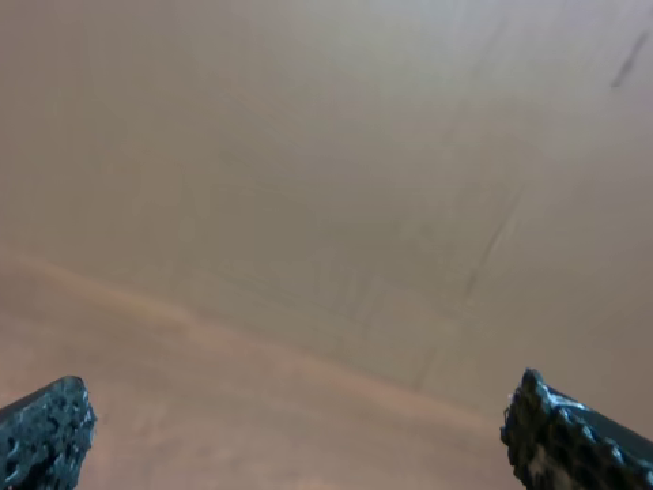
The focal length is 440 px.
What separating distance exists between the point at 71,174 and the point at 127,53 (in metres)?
0.175

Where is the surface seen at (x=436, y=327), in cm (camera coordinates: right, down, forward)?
(16.6, 12.6, 68.2)

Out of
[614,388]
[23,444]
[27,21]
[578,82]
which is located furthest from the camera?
[614,388]

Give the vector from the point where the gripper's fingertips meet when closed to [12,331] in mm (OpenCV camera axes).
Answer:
(-313, 54, 336)

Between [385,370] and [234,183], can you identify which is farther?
[385,370]

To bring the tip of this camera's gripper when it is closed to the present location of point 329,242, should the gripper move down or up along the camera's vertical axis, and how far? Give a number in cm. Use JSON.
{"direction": "up", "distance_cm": 3.7}

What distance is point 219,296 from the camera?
0.634 m

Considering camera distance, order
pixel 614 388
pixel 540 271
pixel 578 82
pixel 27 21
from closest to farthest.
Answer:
pixel 27 21, pixel 578 82, pixel 540 271, pixel 614 388

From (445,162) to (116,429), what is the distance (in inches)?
20.06

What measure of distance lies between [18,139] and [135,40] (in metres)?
0.202

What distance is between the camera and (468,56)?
23.40 inches

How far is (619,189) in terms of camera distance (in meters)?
0.661

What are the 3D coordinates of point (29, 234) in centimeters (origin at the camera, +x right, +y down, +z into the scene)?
(-40.8, -1.4, 58.6)

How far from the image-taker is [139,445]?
1.204 feet

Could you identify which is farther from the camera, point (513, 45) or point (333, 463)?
point (513, 45)

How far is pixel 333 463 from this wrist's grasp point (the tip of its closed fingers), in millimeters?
406

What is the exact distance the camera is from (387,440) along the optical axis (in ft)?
1.754

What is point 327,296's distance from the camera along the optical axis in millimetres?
652

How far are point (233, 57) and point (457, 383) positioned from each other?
22.95 inches

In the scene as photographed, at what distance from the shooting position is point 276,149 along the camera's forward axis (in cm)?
59.5

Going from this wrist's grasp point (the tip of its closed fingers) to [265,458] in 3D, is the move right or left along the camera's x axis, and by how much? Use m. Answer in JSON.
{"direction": "left", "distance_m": 0.053}

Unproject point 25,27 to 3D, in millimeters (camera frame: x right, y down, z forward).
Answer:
(-374, -269, 528)

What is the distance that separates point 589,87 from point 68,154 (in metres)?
0.712

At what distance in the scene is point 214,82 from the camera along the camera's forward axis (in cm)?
56.7

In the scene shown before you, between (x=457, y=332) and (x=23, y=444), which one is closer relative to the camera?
(x=23, y=444)

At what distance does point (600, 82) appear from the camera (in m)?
0.621

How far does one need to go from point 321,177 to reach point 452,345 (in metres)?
0.329
